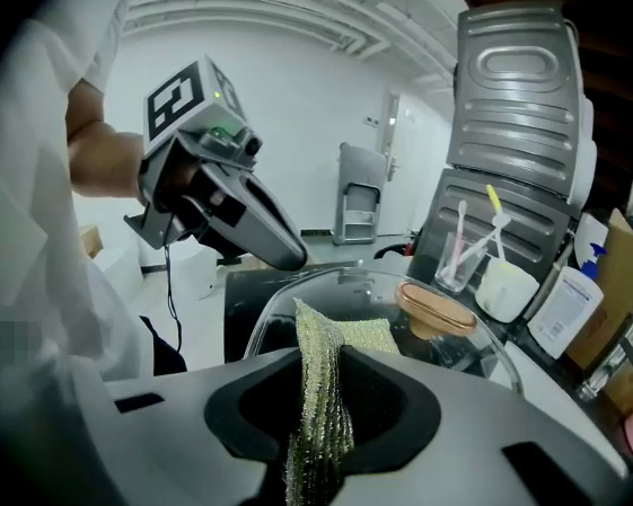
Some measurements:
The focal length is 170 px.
What is the distance between the camera and the point at column 227, row 196?
A. 0.157 metres B. 0.104 metres
B

What is the distance between the camera and the glittery yellow-green scouring cloth at column 314, row 362?
A. 0.084 metres B. 0.025 metres C. 0.037 metres D. 0.056 metres
A

What is the distance between the camera and the point at column 181, row 254?
A. 1.771 metres B. 1.127 metres C. 0.717 metres
B

What is the distance between the camera and the point at column 453, row 304?
A. 0.116 metres B. 0.179 metres C. 0.049 metres D. 0.075 metres
A

What is the distance between the camera and the point at column 289, row 292?
A. 0.124 metres B. 0.215 metres
B

What is the distance between the camera and the point at column 446, row 219?
A. 0.576 metres B. 1.249 metres
A

